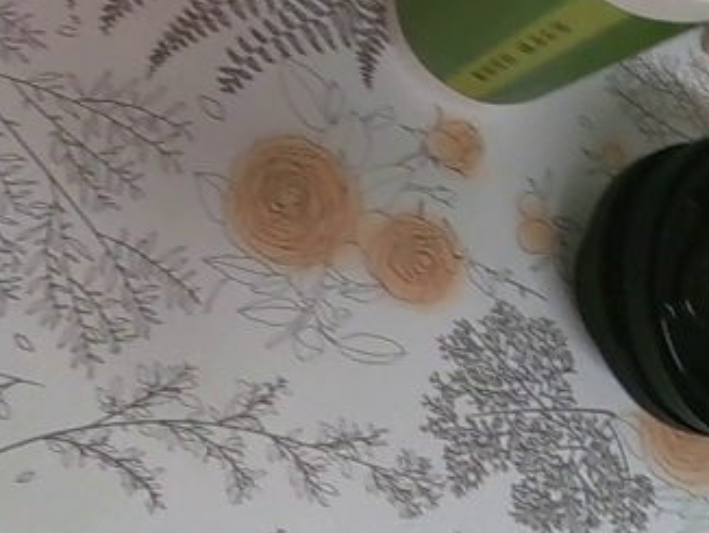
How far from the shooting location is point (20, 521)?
214 millimetres

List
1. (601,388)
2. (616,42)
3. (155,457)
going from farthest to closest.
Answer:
(601,388) > (155,457) > (616,42)

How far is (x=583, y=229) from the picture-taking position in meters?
0.281

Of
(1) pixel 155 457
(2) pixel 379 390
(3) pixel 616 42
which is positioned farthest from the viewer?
(2) pixel 379 390

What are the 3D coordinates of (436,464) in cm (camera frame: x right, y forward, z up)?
(2.3, 25.2, -5.7)

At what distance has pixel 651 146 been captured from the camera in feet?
0.968

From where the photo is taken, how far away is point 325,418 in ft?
0.799

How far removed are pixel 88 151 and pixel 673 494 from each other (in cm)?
20.7

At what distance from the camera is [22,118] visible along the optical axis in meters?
0.227

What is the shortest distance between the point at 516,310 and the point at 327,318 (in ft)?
0.202

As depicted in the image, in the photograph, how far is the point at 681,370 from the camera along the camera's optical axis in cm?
23.9

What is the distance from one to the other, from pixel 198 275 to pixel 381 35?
0.319 feet

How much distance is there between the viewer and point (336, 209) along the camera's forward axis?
254 millimetres

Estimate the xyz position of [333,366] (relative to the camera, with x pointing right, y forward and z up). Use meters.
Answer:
(-0.006, 0.247, -0.028)

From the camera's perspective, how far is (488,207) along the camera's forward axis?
10.65 inches

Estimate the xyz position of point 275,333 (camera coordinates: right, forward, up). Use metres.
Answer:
(-0.023, 0.242, -0.019)

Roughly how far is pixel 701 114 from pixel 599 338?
0.334 ft

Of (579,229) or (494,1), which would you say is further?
(579,229)

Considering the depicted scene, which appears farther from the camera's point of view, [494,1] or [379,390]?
[379,390]

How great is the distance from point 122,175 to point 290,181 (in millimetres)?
49

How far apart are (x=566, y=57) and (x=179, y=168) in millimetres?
110

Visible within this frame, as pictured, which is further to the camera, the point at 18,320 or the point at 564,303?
the point at 564,303

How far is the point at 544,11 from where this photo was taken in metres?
0.192
